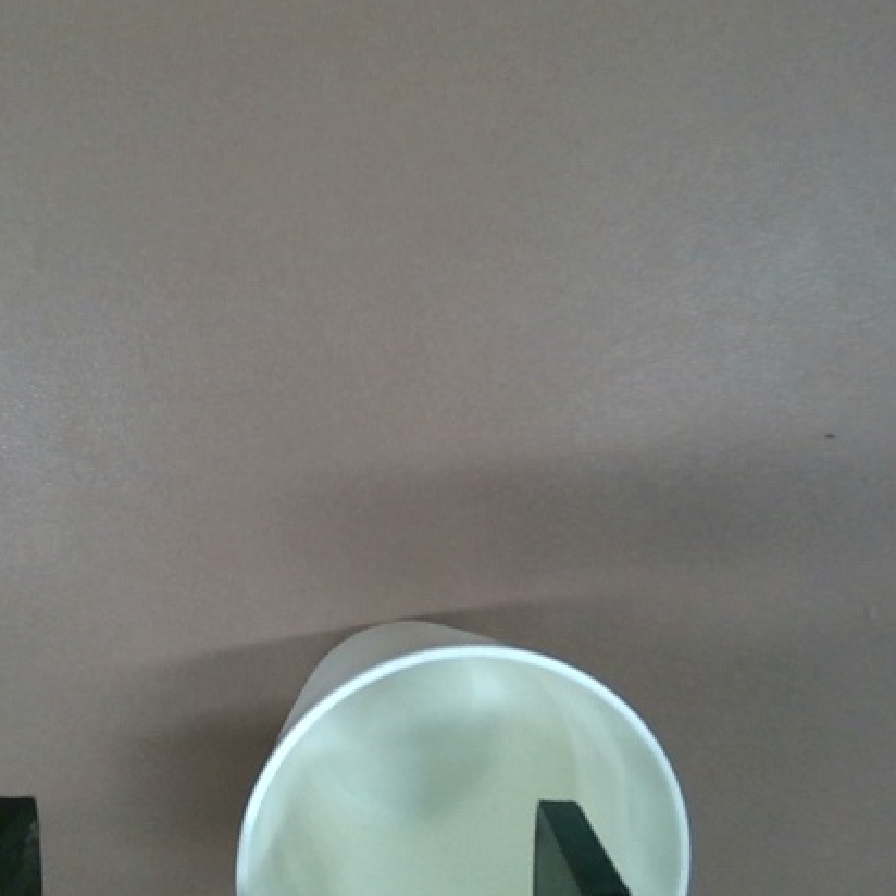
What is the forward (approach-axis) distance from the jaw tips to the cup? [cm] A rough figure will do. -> approx. 5 cm
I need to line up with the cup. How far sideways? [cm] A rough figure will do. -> right: 2 cm
